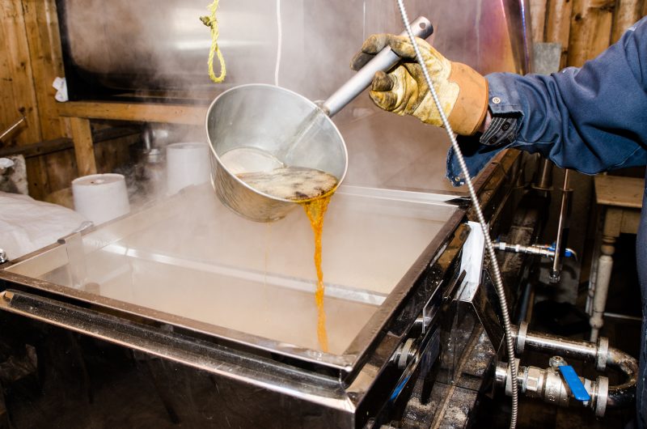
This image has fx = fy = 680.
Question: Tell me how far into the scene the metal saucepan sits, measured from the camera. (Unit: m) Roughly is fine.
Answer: ~1.0 m

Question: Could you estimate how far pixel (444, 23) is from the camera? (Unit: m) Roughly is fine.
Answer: ~1.8 m

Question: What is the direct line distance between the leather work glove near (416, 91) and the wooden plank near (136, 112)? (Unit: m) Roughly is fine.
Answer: ~1.0 m

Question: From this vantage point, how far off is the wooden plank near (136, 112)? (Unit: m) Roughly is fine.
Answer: ~1.8 m

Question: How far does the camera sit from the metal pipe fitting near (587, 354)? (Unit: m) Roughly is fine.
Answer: ~1.1 m

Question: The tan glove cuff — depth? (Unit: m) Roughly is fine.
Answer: ~1.0 m

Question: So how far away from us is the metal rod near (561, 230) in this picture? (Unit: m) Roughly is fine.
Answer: ~1.4 m

